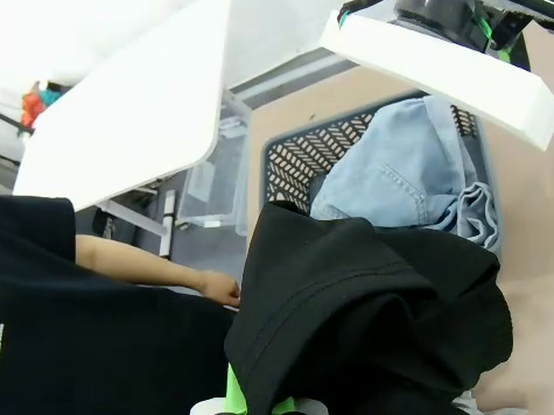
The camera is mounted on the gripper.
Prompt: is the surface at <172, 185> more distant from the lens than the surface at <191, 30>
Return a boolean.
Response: true

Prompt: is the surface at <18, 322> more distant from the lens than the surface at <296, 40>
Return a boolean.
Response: false

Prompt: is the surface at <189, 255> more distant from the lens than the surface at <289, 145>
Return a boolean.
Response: true

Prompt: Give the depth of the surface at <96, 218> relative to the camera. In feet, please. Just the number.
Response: 7.5

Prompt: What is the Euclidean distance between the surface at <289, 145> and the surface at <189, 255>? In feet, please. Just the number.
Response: 5.1

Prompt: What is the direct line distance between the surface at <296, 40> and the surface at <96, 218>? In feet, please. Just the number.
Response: 4.8

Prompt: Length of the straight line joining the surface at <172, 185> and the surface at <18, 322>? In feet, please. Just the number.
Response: 6.1

